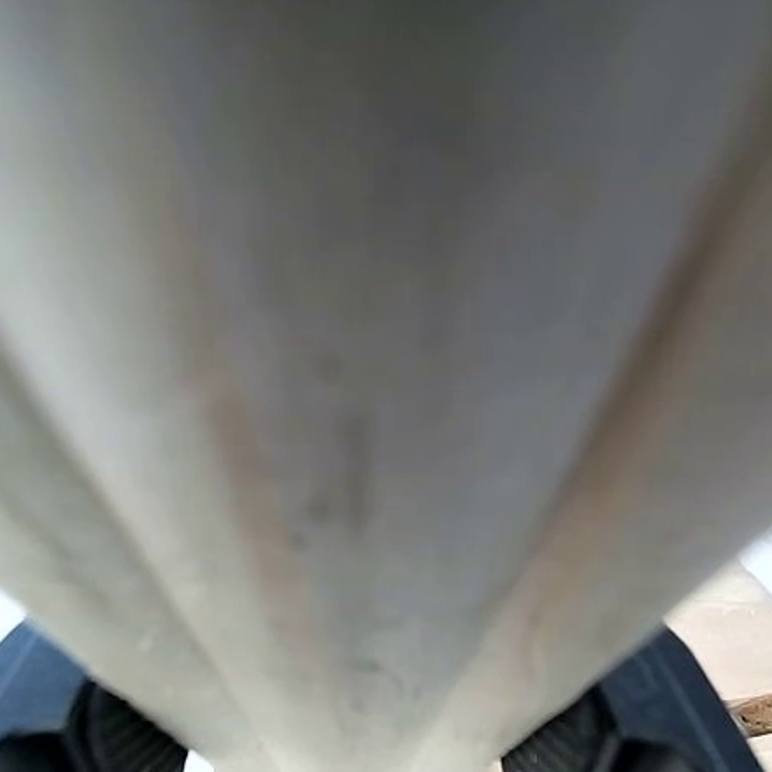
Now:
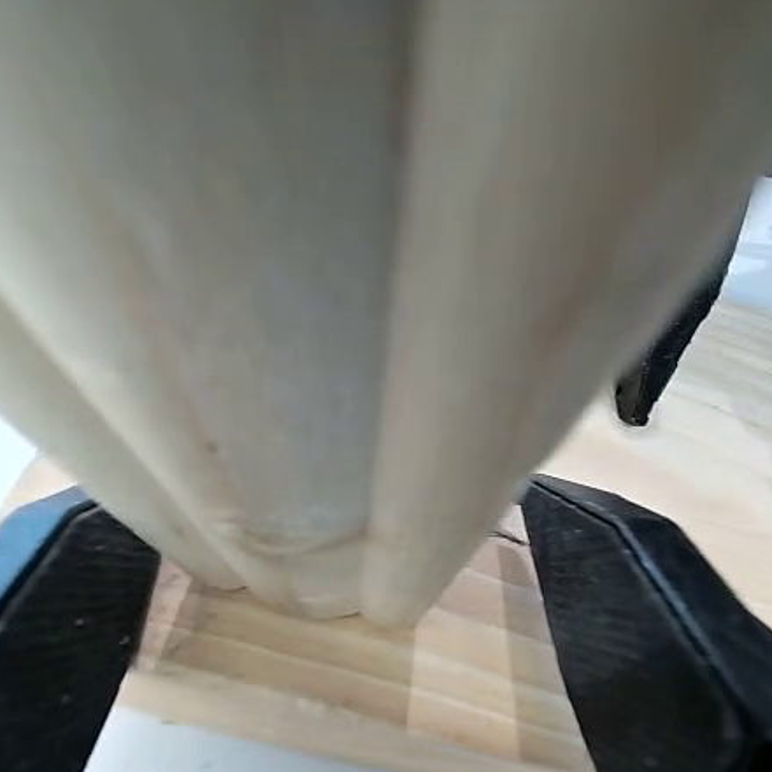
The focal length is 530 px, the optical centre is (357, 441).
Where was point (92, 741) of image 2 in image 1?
out of view
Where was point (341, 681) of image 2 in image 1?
out of view
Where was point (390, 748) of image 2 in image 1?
out of view
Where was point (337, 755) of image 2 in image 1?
out of view
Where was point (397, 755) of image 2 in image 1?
out of view
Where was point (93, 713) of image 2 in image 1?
on the gripper
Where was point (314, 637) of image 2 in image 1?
out of view
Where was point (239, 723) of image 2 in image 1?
out of view
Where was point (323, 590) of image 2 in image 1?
out of view
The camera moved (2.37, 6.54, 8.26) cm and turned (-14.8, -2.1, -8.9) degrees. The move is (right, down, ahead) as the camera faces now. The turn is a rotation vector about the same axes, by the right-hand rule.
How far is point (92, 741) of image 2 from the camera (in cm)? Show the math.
Same point in image 1: out of view, so can't triangulate
Depth by eye ≈ 6.6 cm
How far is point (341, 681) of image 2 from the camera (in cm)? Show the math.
Same point in image 1: out of view, so can't triangulate
Depth by eye ≈ 8.4 cm
